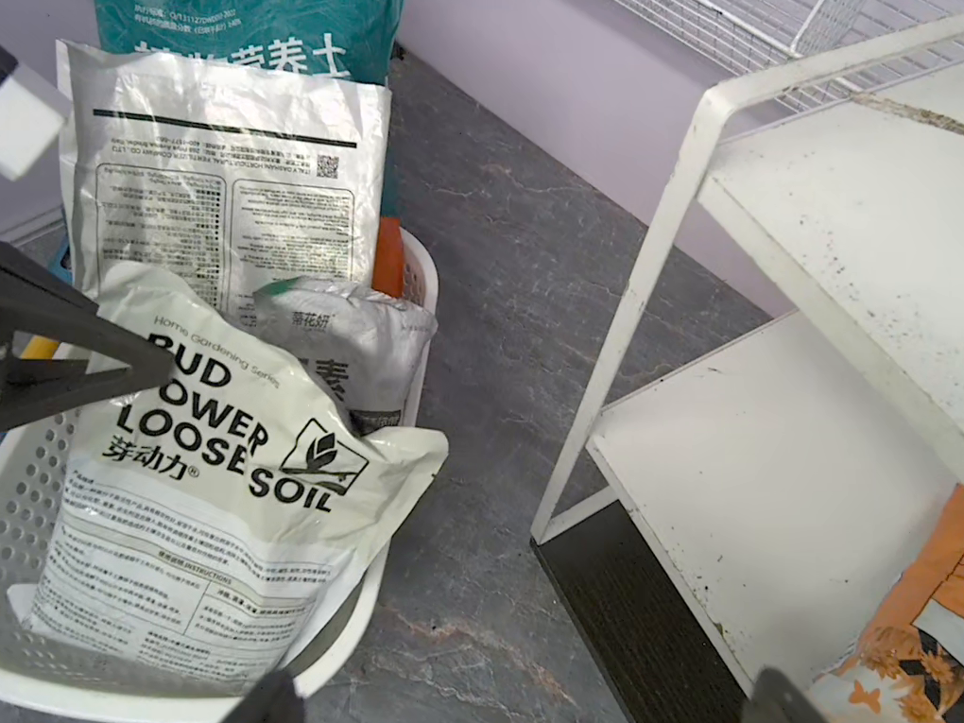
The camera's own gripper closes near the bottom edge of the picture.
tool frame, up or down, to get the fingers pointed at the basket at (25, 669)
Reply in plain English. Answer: In the tool frame, the vertical direction toward the basket at (25, 669) is down.
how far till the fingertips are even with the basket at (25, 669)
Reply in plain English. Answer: Along the tool axis, the basket at (25, 669) sits beyond the tool tip by 16.7 cm.
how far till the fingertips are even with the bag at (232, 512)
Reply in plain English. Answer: Along the tool axis, the bag at (232, 512) sits beyond the tool tip by 18.1 cm.
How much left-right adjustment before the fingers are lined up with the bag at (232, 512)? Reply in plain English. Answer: The off-center distance of the bag at (232, 512) from the gripper centerline is 14.2 cm to the left.
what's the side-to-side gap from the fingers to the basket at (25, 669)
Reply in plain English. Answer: With respect to the gripper tips, the lateral displacement of the basket at (25, 669) is 26.5 cm to the left.
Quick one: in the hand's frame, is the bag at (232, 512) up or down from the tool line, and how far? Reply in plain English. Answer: In the gripper frame, the vertical correction needed to align with the bag at (232, 512) is 11.8 cm down.
